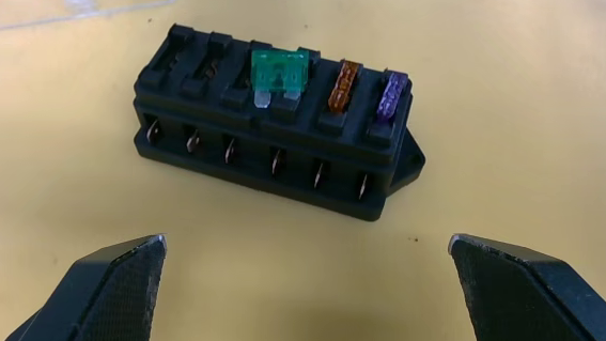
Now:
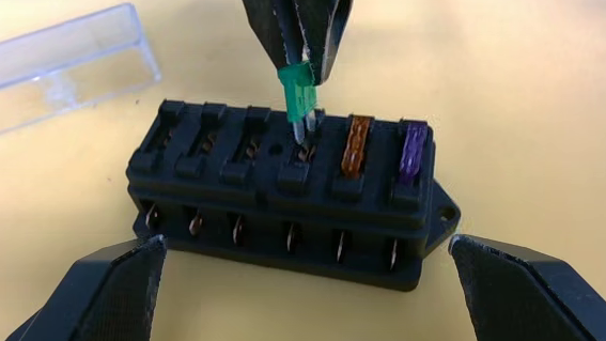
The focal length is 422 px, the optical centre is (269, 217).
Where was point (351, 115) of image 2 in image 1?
[342, 60]
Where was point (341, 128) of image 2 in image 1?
[332, 70]
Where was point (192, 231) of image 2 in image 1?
[189, 148]
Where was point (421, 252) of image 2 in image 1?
[386, 188]
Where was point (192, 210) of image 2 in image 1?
[191, 128]
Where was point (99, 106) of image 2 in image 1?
[114, 17]
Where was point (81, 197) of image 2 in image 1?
[90, 100]
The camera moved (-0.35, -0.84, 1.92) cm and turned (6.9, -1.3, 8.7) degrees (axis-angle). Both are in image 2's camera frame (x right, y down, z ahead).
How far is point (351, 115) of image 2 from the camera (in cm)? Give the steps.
In image 1: (342, 60)
Lens distortion: small
Corrected for the turn = (342, 60) rotated by (-6.9, 1.3, -8.7) degrees = (329, 106)
Shift in x = 329 - 351 = -22 px
Pixels from centre = 329 - 269 = 60 px
Depth = (focal length · move right - pixels from centre · move ahead) / shift = (422 · (-0.35) - 60 · 1.92) / (-22) = (-147.7 - 115.2) / (-22) = -262.9 / (-22) = 11.9 cm
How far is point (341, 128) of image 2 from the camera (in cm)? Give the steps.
In image 1: (332, 70)
Lens distortion: small
Corrected for the turn = (332, 70) rotated by (-6.9, 1.3, -8.7) degrees = (321, 116)
Shift in x = 321 - 341 = -20 px
Pixels from centre = 321 - 269 = 52 px
Depth = (focal length · move right - pixels from centre · move ahead) / shift = (422 · (-0.35) - 52 · 1.92) / (-20) = (-147.7 - 99.84) / (-20) = -247.54 / (-20) = 12.4 cm
